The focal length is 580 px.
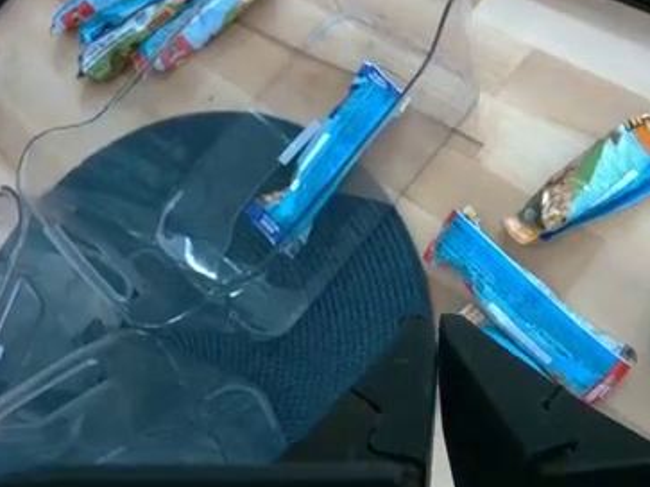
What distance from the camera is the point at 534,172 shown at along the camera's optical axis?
13.43 inches

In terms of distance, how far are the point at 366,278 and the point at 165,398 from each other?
15.4 cm

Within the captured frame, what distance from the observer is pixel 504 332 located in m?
0.308

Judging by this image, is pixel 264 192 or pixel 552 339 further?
pixel 264 192

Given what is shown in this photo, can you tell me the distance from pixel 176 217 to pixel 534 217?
257 mm

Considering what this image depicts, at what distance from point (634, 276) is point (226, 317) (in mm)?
252

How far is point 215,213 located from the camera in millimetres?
426

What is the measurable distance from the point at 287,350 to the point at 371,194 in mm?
113

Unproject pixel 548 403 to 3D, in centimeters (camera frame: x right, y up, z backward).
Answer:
(2.7, -2.0, -6.8)

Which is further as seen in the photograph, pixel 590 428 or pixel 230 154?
pixel 230 154

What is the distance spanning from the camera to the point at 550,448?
5.9 cm

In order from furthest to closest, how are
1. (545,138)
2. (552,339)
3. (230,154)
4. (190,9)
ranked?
(190,9) → (230,154) → (545,138) → (552,339)

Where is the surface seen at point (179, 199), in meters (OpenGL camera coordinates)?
(-0.105, 0.032, -0.443)

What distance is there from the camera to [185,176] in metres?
0.449

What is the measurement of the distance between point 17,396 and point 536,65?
1.151ft

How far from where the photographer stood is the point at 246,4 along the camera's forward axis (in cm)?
47.5

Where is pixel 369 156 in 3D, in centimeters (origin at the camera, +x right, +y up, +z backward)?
(3.1, 5.8, -39.1)

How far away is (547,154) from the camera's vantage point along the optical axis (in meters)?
0.341

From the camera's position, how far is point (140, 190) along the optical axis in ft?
1.514

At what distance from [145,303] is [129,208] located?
0.081m

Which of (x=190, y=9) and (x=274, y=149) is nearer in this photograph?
(x=274, y=149)

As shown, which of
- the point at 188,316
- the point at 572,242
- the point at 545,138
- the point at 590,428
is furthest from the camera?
the point at 188,316

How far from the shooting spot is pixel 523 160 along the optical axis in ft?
1.137
